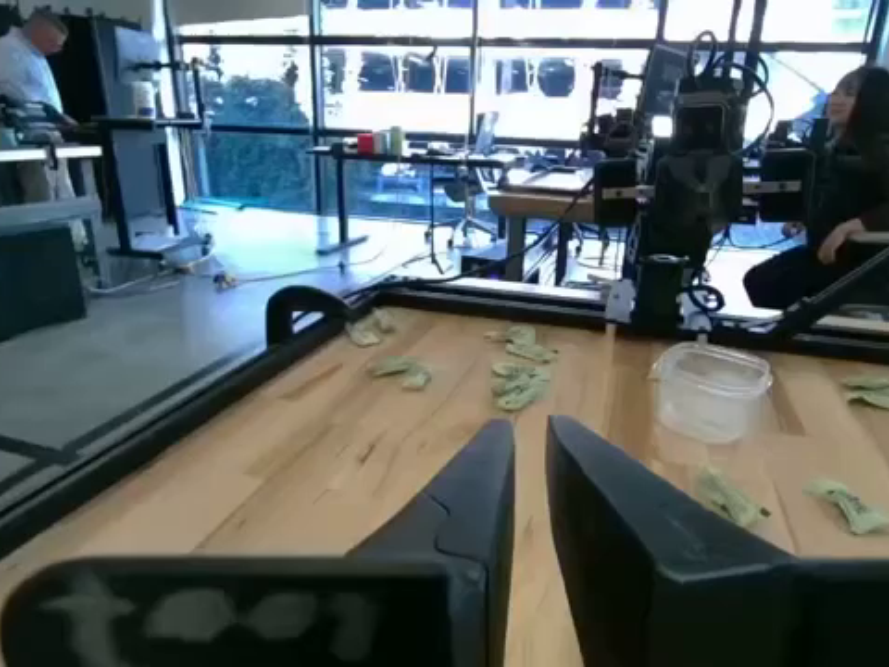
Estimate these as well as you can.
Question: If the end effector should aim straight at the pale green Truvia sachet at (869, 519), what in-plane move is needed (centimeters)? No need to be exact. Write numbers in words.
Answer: Right: twenty-five centimetres, then down: nineteen centimetres

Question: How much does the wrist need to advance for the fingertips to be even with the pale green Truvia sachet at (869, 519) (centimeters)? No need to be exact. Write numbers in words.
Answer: Twenty-four centimetres

